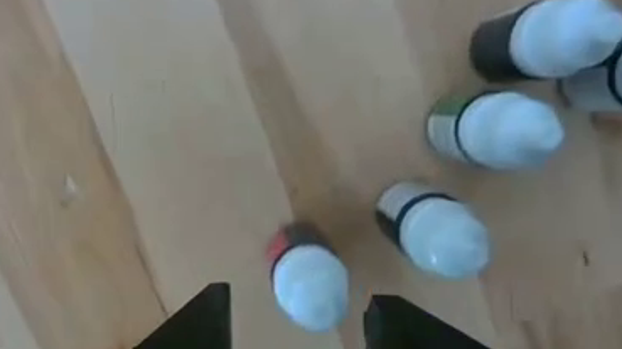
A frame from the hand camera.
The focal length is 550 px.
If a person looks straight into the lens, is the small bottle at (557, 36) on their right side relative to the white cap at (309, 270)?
No.

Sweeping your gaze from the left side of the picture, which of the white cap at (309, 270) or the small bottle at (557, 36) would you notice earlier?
The white cap.

